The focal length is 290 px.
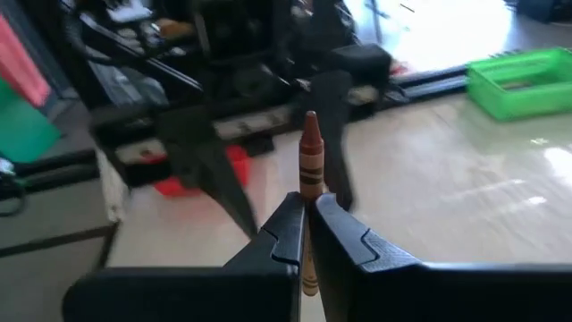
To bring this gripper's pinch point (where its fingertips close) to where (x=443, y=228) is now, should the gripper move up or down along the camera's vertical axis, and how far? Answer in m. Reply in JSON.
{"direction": "down", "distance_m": 0.057}

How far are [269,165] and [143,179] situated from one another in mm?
270

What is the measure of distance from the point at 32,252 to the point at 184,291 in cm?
50.5

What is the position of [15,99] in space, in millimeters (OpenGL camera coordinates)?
(-2178, 489, -2316)

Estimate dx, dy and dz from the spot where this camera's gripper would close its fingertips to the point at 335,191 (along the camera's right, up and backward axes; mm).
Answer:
(15, 3, -35)

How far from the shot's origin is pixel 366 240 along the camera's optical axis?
69mm

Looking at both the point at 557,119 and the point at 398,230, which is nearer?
the point at 398,230

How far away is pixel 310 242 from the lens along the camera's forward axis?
99 millimetres

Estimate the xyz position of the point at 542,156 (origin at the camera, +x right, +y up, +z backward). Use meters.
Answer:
(0.335, 0.004, -0.372)

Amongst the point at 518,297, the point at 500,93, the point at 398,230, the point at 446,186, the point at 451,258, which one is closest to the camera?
the point at 518,297

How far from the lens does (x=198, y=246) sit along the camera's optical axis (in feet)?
1.16

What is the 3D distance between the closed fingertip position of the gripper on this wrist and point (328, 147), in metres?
0.05

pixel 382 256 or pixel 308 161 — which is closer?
pixel 382 256

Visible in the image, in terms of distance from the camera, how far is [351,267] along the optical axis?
63 millimetres

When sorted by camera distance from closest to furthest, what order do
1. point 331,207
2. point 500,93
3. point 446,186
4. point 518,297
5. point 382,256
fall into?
point 518,297 < point 382,256 < point 331,207 < point 446,186 < point 500,93

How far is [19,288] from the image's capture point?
1.151 ft

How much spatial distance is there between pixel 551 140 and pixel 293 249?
489 mm

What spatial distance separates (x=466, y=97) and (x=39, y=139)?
3.13 meters

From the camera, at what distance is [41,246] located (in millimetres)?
401

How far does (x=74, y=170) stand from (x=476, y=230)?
62.5 centimetres

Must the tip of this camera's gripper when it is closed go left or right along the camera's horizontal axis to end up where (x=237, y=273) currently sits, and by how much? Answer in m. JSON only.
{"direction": "left", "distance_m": 0.016}

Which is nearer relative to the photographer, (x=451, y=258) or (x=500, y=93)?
(x=451, y=258)

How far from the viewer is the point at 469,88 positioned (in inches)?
19.11

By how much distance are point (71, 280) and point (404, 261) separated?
1.387ft

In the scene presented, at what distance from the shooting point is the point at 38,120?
2.49 meters

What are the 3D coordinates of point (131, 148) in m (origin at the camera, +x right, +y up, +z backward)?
(-0.088, 0.007, -0.166)

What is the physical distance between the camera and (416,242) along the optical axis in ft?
1.01
